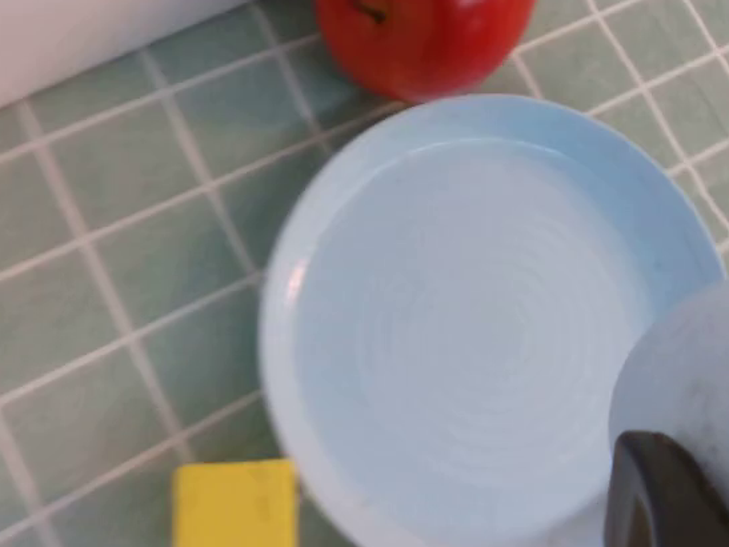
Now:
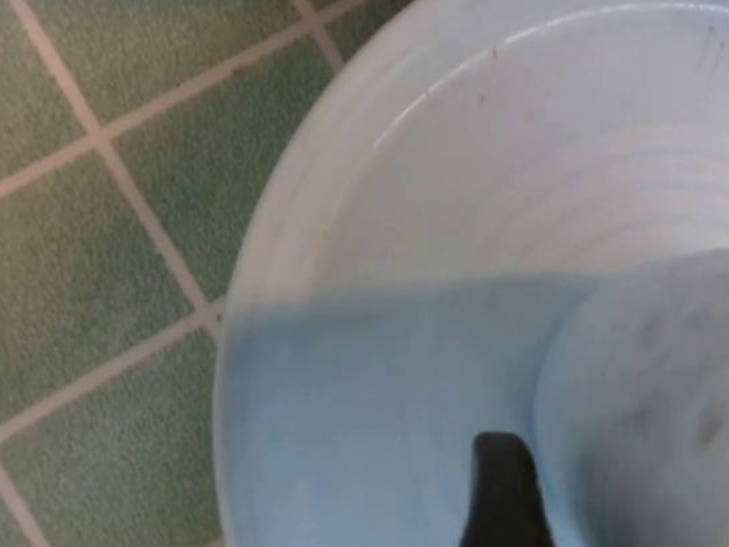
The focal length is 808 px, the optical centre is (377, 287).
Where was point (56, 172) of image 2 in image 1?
[186, 201]
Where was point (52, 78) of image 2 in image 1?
[187, 155]
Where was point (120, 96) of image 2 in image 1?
[221, 166]
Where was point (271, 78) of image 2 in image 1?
[298, 163]
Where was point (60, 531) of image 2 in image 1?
[179, 383]
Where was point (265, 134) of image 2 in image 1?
[294, 190]
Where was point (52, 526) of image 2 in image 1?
[175, 379]
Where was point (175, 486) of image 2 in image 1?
[240, 364]
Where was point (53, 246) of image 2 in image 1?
[183, 237]
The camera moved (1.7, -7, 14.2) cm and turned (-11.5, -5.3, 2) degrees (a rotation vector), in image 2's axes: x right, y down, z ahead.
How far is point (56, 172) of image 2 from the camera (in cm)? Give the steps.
In image 1: (186, 201)
Lens distortion: small
Corrected for the turn = (186, 201) rotated by (11.5, 5.3, -2) degrees = (252, 40)
Parallax in x = 252 - 56 = 196 px
Pixels from centre = 252 - 377 = -125 px
Depth = (focal length × move right - pixels from centre × move ahead) / parallax = (808 × 1.7 - (-125) × 14.2) / 196 = (1373.6 - (-1775)) / 196 = 3148.6 / 196 = 16.1 cm
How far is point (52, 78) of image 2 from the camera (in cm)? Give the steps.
In image 1: (187, 155)
Lens distortion: small
Corrected for the turn = (187, 155) rotated by (11.5, 5.3, -2) degrees = (249, -10)
Parallax in x = 249 - 52 = 197 px
Pixels from centre = 249 - 377 = -128 px
Depth = (focal length × move right - pixels from centre × move ahead) / parallax = (808 × 1.7 - (-128) × 14.2) / 197 = (1373.6 - (-1817.6)) / 197 = 3191.2 / 197 = 16.2 cm
